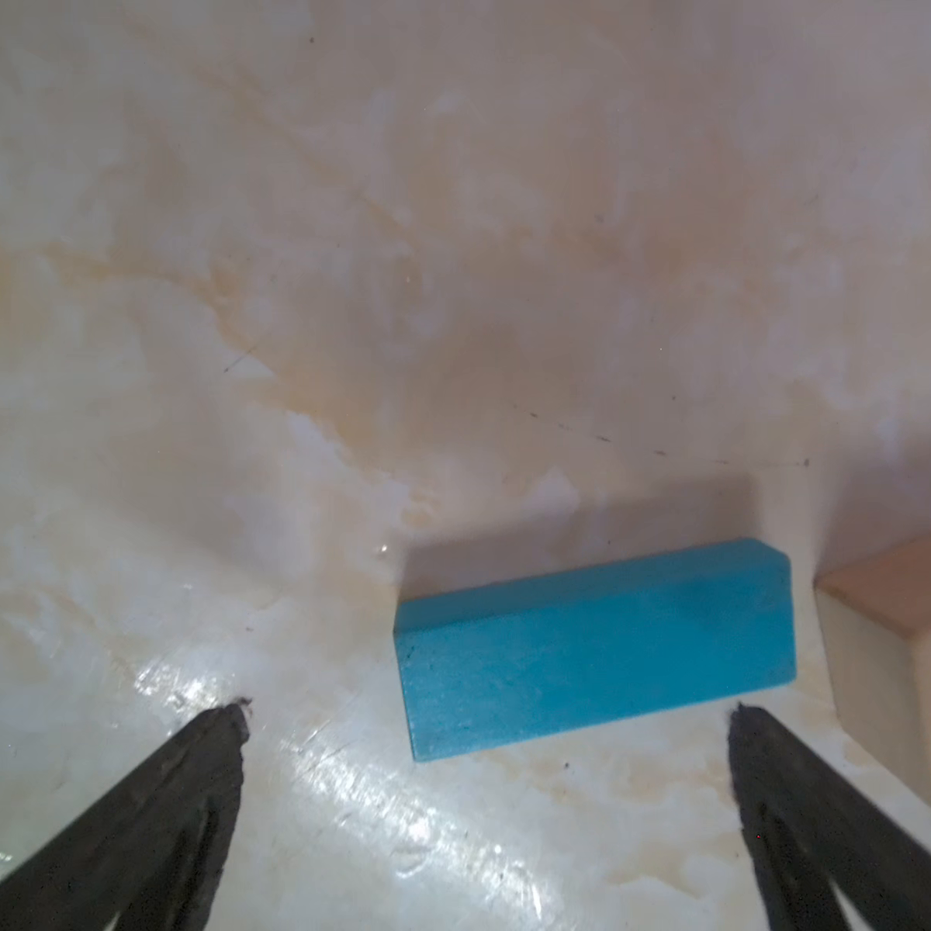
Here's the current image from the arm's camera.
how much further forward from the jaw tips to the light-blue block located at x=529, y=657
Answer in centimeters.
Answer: 2.0cm.
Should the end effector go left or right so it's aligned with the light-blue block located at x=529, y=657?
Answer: Right.
